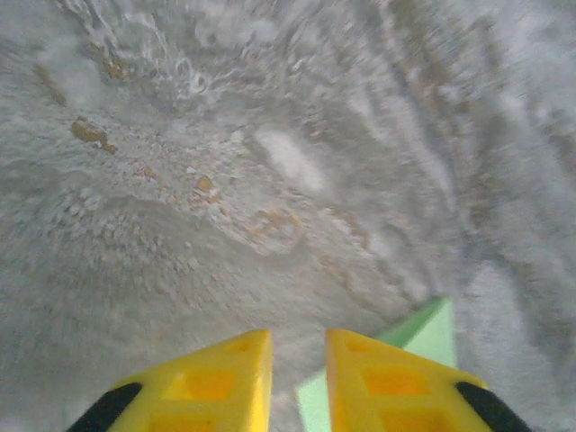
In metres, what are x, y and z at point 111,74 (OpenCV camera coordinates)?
(-0.049, -0.039, 0.095)

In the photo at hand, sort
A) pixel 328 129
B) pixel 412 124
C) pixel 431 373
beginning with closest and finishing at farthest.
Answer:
1. pixel 431 373
2. pixel 328 129
3. pixel 412 124

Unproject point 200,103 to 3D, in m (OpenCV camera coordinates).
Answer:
(-0.028, -0.035, 0.109)

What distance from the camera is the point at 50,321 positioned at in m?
0.094

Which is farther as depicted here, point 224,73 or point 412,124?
point 412,124

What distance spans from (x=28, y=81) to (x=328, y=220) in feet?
0.334

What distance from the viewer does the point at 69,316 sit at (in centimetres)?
9.6

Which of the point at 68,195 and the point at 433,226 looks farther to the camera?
the point at 433,226

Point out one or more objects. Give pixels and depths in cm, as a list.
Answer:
- paper plane (423,337): 17.5 cm
- table (180,180): 10.8 cm

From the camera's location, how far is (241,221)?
120mm

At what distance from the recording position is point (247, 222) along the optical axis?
0.398 feet

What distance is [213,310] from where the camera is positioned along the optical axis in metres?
0.118

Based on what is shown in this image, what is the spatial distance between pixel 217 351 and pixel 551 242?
10.33 inches

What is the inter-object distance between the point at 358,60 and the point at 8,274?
0.441 ft

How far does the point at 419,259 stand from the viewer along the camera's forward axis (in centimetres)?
17.1

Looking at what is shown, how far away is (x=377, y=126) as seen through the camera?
0.486ft

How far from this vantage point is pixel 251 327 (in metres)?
0.126
